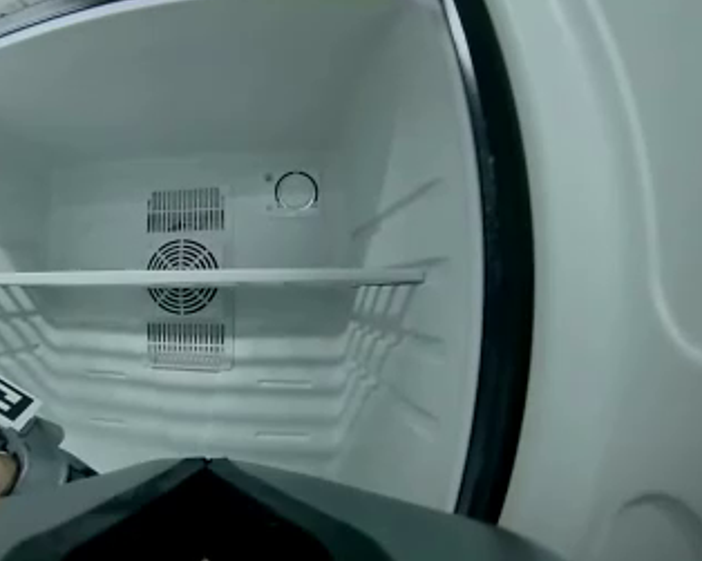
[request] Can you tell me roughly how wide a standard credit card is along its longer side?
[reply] A standard credit card is about 8.6 centimetres along its longer side.
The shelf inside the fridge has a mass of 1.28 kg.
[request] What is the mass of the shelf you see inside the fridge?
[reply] 1.28 kg
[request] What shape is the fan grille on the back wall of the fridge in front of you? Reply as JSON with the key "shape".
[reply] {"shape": "circle"}
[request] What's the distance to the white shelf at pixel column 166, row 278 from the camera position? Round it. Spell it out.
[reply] seventeen centimetres
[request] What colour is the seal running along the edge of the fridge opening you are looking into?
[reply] The seal is black.
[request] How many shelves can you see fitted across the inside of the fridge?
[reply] There is one shelf fitted across the inside.
